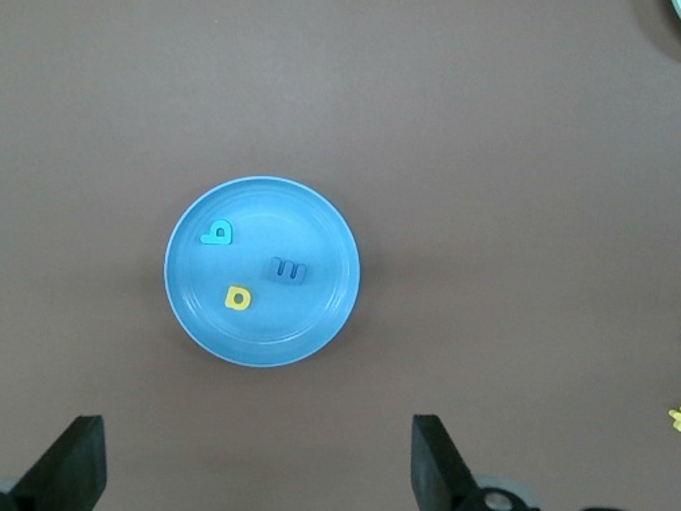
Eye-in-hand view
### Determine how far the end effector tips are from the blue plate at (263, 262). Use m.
0.382

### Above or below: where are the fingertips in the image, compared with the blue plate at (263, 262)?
below

